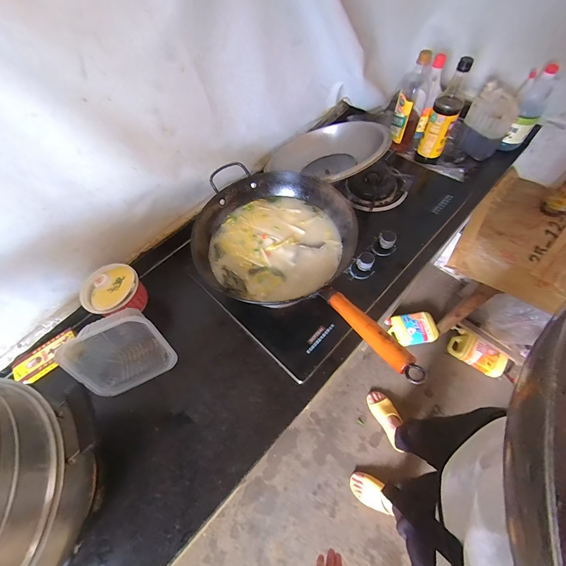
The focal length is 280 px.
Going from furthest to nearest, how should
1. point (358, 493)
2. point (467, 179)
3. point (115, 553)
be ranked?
point (358, 493) > point (467, 179) > point (115, 553)

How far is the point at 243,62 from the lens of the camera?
61.2 cm

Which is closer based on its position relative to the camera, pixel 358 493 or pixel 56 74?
pixel 56 74

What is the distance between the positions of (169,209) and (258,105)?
13.63 inches

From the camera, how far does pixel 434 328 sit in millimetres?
1340

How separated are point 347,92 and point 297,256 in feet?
2.090

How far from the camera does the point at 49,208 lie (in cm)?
52.9

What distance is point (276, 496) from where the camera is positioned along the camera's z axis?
1125 millimetres

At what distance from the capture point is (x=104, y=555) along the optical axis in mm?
481

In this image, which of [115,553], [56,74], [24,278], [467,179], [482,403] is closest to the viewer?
[56,74]

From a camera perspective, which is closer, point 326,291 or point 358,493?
point 326,291

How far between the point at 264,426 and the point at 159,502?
8.80 inches

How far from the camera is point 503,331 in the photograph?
42.92 inches

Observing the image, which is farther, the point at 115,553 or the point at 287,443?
the point at 287,443

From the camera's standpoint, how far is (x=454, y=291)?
1477mm

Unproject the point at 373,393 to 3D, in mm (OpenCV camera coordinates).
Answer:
(401, 489, 1249)

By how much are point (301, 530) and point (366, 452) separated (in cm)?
37.8

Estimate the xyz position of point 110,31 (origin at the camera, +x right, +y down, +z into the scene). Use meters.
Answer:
(-0.272, -0.396, 0.446)

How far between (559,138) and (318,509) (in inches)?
59.21

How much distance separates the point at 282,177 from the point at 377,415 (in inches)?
42.16

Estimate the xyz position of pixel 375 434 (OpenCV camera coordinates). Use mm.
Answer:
(399, 650, 1215)

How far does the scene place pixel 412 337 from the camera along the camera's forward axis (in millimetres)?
1340

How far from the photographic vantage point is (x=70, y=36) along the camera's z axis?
0.415 meters
